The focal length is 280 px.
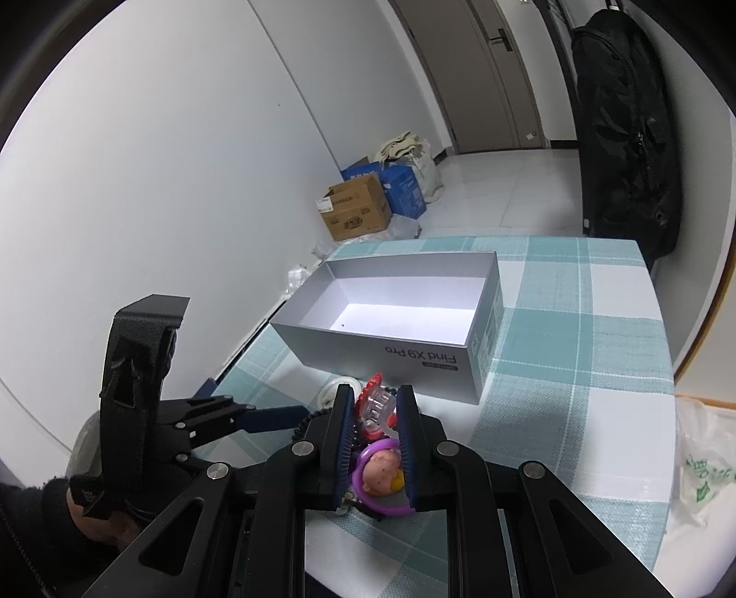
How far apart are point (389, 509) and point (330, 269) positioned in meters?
0.240

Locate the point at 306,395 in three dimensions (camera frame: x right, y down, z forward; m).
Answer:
(-0.065, 0.070, 0.251)

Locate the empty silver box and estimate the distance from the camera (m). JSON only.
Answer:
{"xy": [395, 322], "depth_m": 0.276}

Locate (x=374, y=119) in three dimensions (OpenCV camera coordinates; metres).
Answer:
(-0.010, -1.244, 1.449)

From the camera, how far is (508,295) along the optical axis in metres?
0.245

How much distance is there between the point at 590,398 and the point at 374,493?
6.03 inches

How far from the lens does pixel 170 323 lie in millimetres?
92

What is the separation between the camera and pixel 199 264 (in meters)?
0.863

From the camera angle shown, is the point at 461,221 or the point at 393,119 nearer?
the point at 461,221

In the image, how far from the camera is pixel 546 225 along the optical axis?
3.239ft

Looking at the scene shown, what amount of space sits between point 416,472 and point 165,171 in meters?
1.099

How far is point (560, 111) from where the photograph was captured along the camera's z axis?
1.364 meters

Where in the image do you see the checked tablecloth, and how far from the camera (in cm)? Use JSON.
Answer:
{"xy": [574, 349], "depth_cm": 17.5}

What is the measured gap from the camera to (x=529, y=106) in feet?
4.905

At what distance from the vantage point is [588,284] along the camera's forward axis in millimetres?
208

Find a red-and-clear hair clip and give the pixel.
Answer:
[375, 406]

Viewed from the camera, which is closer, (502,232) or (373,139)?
(502,232)

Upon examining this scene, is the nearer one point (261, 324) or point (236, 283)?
point (236, 283)

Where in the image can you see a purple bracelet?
(358, 481)

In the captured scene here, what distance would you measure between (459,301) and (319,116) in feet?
4.553

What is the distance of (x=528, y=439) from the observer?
0.482 feet
